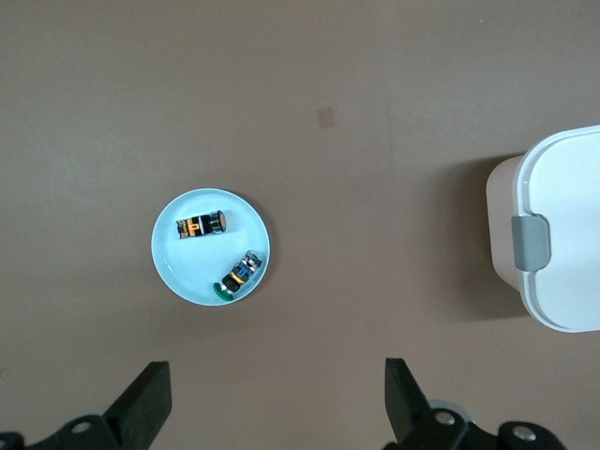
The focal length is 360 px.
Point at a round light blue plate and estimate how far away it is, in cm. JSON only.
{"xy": [190, 264], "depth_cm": 58.8}
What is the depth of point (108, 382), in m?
0.616
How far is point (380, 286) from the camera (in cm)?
58.1
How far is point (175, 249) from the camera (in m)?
0.586
